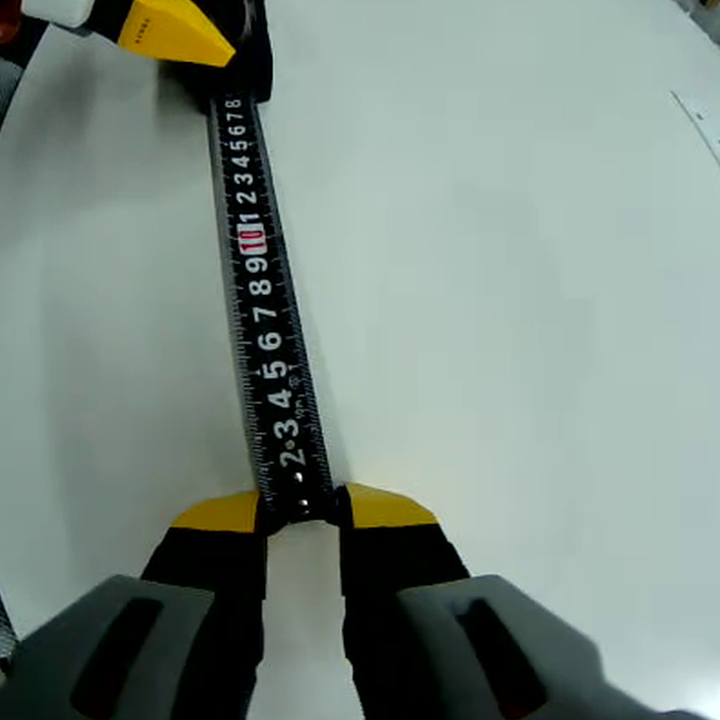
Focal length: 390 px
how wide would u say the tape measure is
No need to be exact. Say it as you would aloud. Two centimetres
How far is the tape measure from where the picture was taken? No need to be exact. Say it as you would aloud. Twelve centimetres
